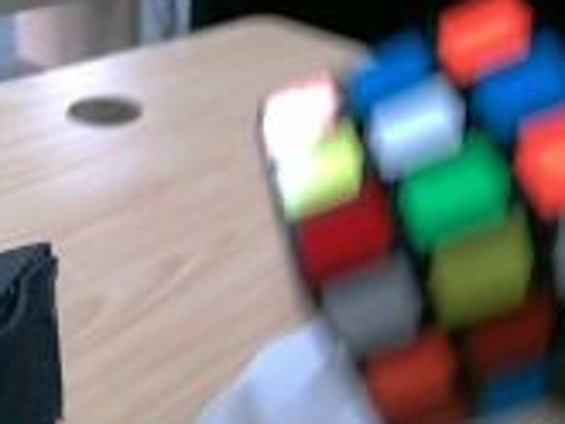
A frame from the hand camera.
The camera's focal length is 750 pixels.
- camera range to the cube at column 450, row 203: 0.145 m
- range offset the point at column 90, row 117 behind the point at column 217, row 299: 0.156 m
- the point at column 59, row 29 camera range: 1.994 m
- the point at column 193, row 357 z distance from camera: 0.296 m
